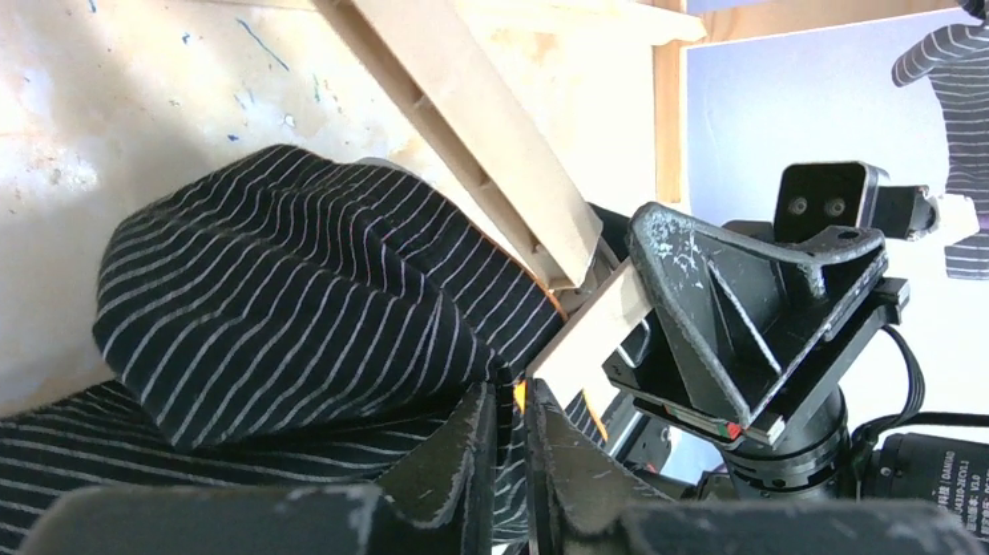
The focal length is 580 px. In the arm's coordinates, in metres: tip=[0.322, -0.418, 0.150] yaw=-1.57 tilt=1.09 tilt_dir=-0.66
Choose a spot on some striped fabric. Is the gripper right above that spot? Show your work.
Striped fabric: at (315, 302)
Going straight down, the gripper lands at: (491, 389)
Offset right in the image ≈ -0.033 m
Offset up in the image ≈ 0.024 m
Image right, in the arm's axes = (cos(yaw), sin(yaw)) = (cos(-1.57), sin(-1.57)) = (0.001, -1.000)
Image up, in the arm's axes = (-sin(yaw), cos(yaw)) = (1.000, 0.001)
Move = offset right × image right + offset up × image up = -0.033 × (0.001, -1.000) + 0.024 × (1.000, 0.001) = (0.024, 0.033) m
New position = tip + move = (0.322, -0.418) + (0.024, 0.033) = (0.346, -0.385) m
Distance to move = √(0.024² + 0.033²) = 0.041 m
Lined up (within 0.02 m)? 0.041 ≥ 0.02, so no
